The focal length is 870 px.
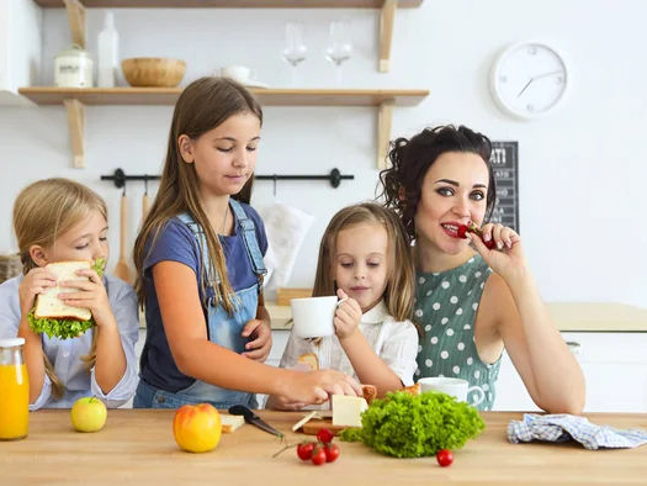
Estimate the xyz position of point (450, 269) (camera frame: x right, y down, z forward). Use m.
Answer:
(0.28, 0.06, 1.91)

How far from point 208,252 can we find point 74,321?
303 millimetres

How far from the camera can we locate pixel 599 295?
344cm

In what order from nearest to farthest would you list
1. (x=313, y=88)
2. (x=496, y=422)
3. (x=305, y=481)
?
1. (x=305, y=481)
2. (x=496, y=422)
3. (x=313, y=88)

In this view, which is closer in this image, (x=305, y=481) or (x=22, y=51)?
(x=305, y=481)

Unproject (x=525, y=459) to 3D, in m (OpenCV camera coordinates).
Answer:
(0.29, 0.31, 1.27)

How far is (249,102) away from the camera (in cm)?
175

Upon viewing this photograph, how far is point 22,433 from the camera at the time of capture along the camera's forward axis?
4.49 feet

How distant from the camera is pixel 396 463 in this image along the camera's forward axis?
125 centimetres

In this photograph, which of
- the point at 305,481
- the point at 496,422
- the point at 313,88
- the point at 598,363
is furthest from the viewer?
the point at 313,88

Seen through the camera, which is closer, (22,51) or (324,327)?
(324,327)

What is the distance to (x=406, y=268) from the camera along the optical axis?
1859mm

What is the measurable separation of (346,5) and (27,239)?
6.37ft

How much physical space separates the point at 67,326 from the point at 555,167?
2.39 metres

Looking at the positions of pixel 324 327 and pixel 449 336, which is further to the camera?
pixel 449 336

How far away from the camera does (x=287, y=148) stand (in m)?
3.42

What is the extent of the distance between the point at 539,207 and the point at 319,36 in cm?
109

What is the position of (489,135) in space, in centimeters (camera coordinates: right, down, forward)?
(65, -42, 343)

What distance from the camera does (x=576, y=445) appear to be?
53.2 inches

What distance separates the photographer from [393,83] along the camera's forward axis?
135 inches

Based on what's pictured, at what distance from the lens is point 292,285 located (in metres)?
3.42

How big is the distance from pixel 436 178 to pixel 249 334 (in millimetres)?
521

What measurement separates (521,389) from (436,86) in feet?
4.06
